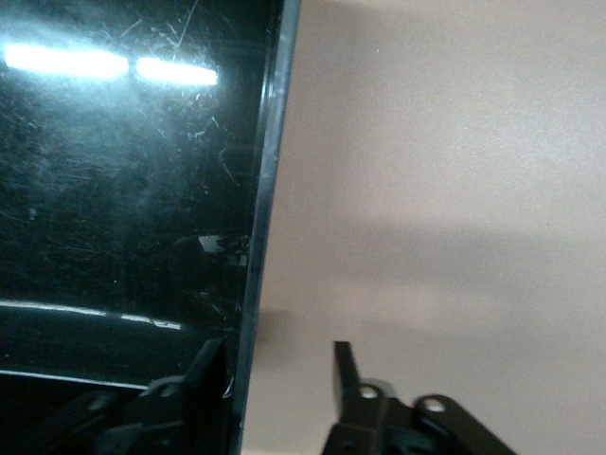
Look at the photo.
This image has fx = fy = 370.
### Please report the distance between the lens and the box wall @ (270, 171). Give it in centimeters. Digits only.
10.8

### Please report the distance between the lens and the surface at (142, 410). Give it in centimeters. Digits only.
10.8

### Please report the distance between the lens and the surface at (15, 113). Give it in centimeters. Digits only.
16.7

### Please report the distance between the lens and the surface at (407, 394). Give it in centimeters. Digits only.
21.1

